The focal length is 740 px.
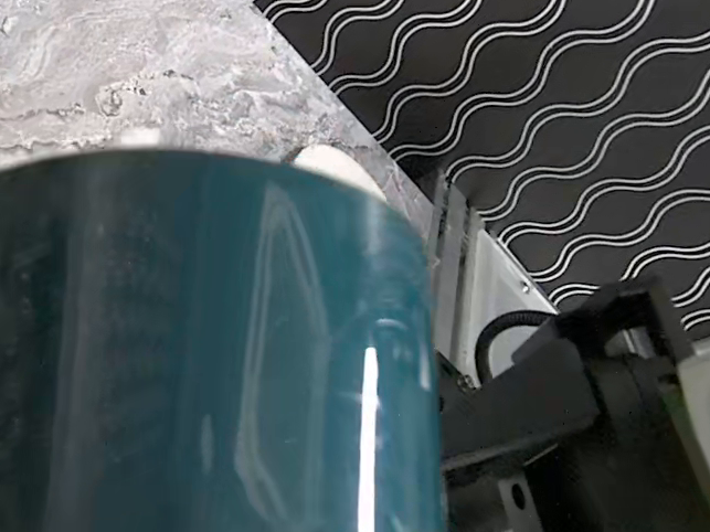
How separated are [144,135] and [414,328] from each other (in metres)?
0.371

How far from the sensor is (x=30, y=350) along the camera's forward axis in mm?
70

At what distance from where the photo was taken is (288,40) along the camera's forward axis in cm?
66.7

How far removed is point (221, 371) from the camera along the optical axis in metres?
0.072

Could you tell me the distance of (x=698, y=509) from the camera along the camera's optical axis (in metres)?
0.192

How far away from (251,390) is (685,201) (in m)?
0.678

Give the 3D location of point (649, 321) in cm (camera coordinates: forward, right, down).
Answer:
(21.0, 7.3, 1.5)

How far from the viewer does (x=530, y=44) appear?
0.638 meters

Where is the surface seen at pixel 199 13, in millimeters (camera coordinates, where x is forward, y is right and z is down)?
(527, -112, -161)

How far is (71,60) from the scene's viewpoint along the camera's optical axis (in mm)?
409

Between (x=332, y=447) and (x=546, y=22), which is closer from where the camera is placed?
(x=332, y=447)

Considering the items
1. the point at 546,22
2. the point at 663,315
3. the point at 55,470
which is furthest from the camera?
the point at 546,22

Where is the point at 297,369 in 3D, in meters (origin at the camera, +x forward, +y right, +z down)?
(0.076, -0.006, 0.010)

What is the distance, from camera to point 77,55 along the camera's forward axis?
1.362 ft

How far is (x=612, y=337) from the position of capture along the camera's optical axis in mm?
211

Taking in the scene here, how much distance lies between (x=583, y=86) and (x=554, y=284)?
188 millimetres

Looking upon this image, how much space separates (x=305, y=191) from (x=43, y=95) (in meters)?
0.348

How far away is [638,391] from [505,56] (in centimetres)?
48.2

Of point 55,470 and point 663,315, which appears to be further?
point 663,315

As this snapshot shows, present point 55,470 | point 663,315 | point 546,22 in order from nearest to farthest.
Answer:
1. point 55,470
2. point 663,315
3. point 546,22

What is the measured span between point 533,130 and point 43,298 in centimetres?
63.7

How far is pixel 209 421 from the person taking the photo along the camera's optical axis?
70 millimetres
